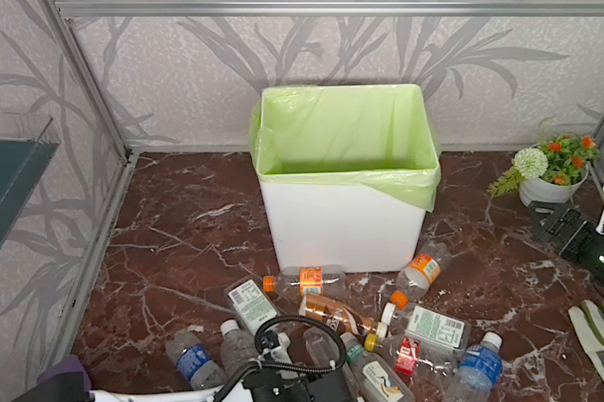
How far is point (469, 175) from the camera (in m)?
1.196
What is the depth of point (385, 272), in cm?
102.4
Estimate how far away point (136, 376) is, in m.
0.882
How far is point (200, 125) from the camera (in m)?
1.228
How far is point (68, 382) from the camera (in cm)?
45.5
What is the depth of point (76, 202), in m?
1.093
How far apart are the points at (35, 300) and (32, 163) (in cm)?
34.8
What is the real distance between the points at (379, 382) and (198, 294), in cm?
40.1
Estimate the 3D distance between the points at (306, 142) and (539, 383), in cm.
61.9
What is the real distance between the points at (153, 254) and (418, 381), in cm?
59.8
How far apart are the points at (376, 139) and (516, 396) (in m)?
0.536
